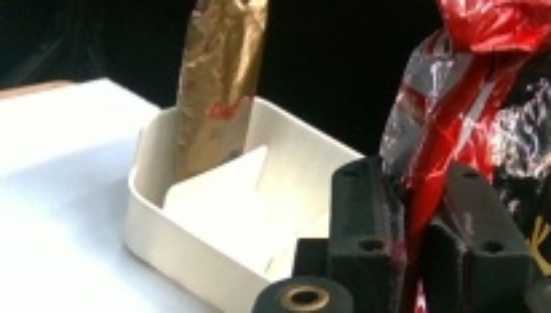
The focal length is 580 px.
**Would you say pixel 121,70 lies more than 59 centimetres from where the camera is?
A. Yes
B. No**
A.

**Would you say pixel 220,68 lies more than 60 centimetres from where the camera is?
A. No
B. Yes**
A.

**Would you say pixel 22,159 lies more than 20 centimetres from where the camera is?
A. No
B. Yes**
B.

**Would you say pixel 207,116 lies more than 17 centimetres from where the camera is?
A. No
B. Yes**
B.

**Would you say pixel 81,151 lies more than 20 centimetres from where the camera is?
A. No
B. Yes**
B.

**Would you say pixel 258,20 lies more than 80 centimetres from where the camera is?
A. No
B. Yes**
A.

